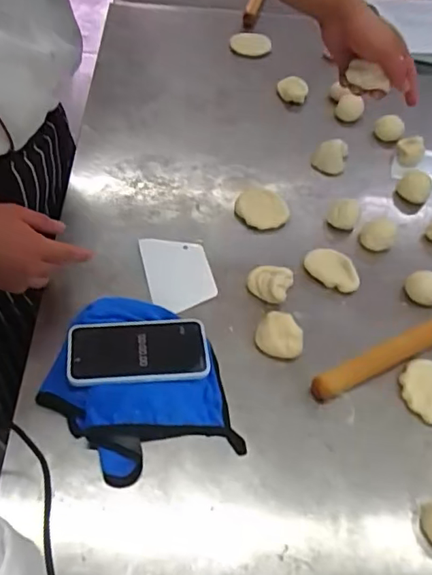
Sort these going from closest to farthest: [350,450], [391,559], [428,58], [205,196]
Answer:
[391,559]
[350,450]
[205,196]
[428,58]

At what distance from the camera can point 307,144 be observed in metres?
0.913

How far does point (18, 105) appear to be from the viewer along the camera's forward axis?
55.1 cm

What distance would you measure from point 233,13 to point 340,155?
1.558ft

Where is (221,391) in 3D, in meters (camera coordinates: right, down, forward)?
(0.005, 0.120, 0.624)

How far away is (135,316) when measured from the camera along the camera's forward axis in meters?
0.639

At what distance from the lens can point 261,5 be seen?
108.7 centimetres

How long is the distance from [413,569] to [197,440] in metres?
0.241

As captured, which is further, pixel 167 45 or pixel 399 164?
pixel 167 45

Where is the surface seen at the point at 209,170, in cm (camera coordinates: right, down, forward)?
(-1.2, -18.4, 84.7)

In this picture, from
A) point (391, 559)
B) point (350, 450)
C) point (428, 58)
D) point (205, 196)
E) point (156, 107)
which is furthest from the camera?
point (428, 58)

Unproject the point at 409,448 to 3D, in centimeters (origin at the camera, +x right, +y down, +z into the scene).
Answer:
(21.3, 17.8, 61.8)

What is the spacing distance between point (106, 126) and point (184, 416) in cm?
51.3

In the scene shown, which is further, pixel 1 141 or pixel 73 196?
pixel 73 196

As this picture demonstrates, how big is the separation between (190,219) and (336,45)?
0.975ft

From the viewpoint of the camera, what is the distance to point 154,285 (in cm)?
68.6

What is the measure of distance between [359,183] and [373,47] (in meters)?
0.262

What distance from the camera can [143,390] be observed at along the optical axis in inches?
22.71

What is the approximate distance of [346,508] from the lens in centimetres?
56.4

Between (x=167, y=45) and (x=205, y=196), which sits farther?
(x=167, y=45)

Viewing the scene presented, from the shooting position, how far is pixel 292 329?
64.2cm

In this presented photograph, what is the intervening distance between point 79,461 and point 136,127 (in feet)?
1.792

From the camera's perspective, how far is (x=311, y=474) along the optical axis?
58.6 centimetres
